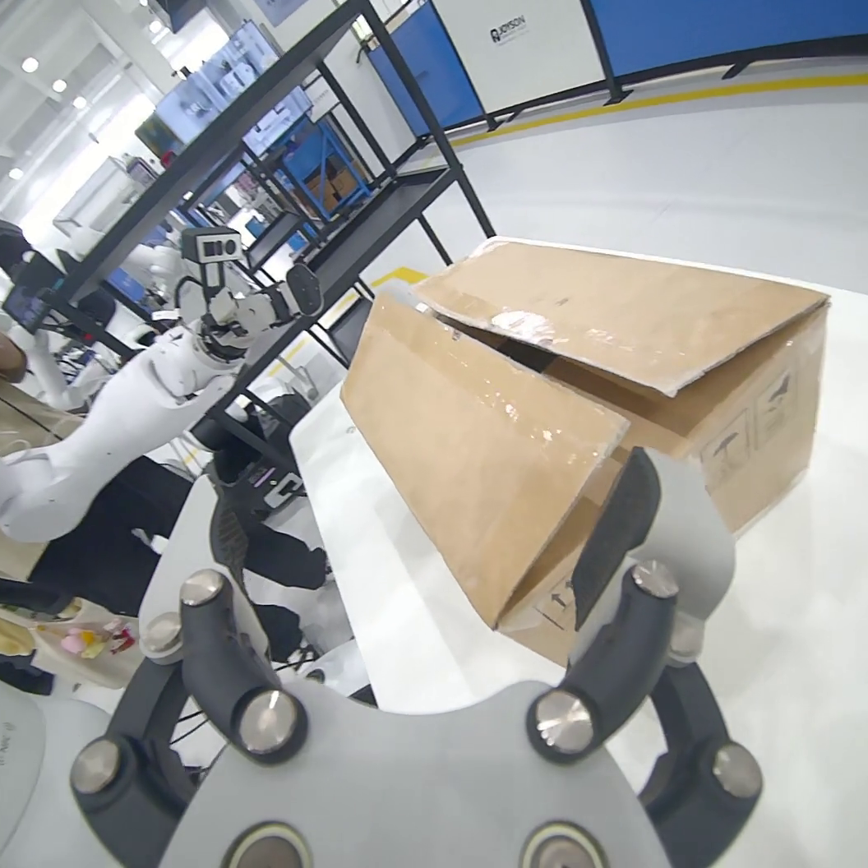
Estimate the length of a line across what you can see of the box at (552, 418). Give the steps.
Actual size ≈ 23.7 cm
Edge pixels: (418, 519), (745, 275)
Apparent size = √((745 − 418)² + (519 − 275)²) = 408 px
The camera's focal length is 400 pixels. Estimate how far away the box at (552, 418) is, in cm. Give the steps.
Distance from the camera = focal length × actual size ÷ apparent size = 400 × 23.7 ÷ 408 = 23.2 cm
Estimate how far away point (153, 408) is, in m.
0.56
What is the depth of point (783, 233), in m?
1.09
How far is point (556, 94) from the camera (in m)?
2.58
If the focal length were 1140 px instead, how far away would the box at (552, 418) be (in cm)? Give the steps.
Distance from the camera = focal length × actual size ÷ apparent size = 1140 × 23.7 ÷ 408 = 66.2 cm
